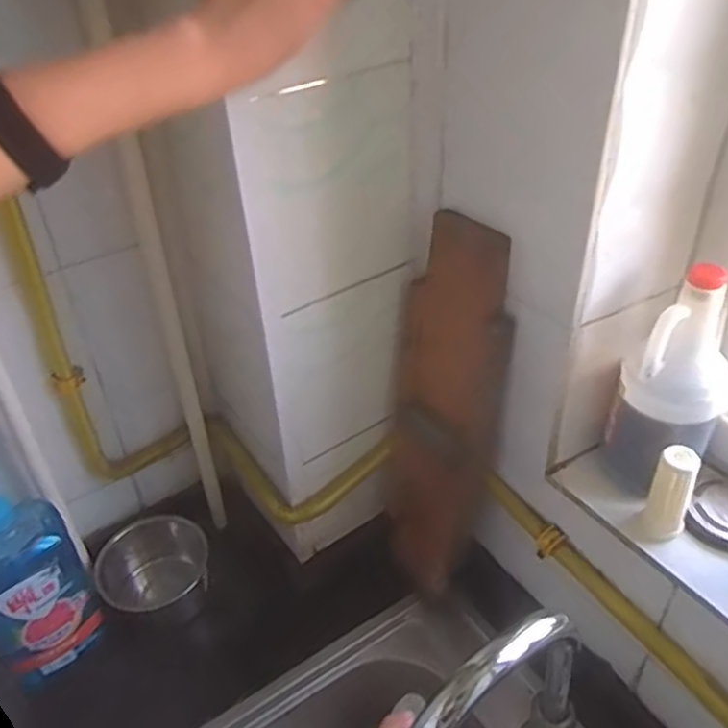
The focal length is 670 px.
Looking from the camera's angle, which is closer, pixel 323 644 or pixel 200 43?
pixel 200 43

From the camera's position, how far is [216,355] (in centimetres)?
78.4

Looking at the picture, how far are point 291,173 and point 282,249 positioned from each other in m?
0.068

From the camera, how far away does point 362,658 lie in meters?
0.812

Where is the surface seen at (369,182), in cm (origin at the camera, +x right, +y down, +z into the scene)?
(0.5, -16.2, 59.3)

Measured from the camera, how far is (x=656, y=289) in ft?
1.948

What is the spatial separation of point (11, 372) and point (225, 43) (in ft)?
1.519

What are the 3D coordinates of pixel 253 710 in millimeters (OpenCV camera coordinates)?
(-124, 386, 762)

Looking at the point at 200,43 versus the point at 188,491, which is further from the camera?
the point at 188,491

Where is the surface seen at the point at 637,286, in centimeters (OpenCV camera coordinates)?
(23.7, -6.7, 58.5)

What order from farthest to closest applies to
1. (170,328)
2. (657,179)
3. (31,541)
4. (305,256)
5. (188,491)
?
(188,491)
(170,328)
(31,541)
(305,256)
(657,179)

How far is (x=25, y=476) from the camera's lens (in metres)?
0.771

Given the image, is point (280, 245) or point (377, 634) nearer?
point (280, 245)

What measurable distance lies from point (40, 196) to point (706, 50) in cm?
57.9

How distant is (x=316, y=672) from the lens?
79.0 centimetres

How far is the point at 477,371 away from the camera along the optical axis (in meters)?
0.681

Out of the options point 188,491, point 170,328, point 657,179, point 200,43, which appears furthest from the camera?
point 188,491

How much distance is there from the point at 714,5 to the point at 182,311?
0.579 metres

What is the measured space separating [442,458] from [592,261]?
31.3 cm

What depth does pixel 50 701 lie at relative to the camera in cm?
80.2

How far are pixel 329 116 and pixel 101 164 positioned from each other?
0.232 m

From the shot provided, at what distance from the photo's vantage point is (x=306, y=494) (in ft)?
2.535

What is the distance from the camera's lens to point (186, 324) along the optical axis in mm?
776
